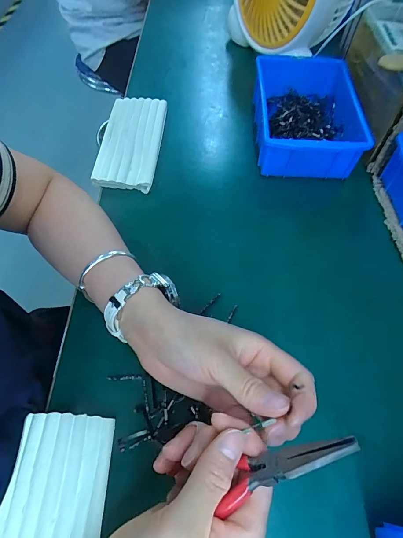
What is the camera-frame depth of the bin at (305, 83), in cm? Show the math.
Edge pixels: (312, 57), (312, 177)
Actual size across the view ≈ 17.2 cm
Size in pixels = 177 - 57 = 120 px
Focal length ≈ 320 px
Distance from the camera = focal length × actual size / size in pixels = 320 × 17.2 / 120 = 45.9 cm
